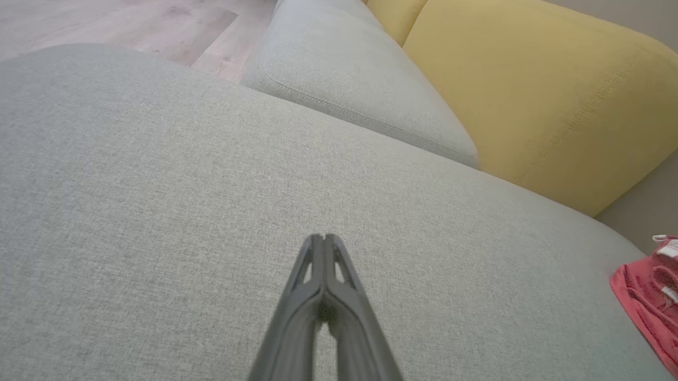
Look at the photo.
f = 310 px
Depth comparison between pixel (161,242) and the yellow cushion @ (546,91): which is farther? The yellow cushion @ (546,91).
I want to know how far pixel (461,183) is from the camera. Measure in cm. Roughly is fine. About 43 centimetres.
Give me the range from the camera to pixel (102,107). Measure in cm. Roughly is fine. About 26 centimetres.
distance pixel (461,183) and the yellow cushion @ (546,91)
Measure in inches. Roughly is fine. About 17 inches.
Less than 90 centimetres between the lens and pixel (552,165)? Yep.
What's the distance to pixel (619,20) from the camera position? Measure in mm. About 919 millimetres.
